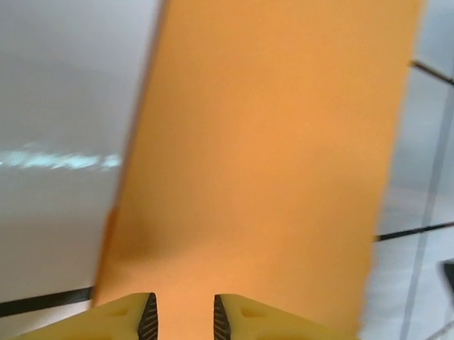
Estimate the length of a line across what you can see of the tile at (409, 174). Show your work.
Actual size ≈ 9.6 cm
Edges: (399, 230), (429, 76)
Apparent size = √((429 − 399)² + (230 − 76)²) = 157 px
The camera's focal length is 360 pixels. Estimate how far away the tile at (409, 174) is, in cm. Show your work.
Distance from the camera = focal length × actual size ÷ apparent size = 360 × 9.6 ÷ 157 = 22.0 cm
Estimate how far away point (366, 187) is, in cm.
18.7
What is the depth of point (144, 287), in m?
0.113
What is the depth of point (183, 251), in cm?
11.9
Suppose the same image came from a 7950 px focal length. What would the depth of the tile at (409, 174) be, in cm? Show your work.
Distance from the camera = focal length × actual size ÷ apparent size = 7950 × 9.6 ÷ 157 = 486.1 cm
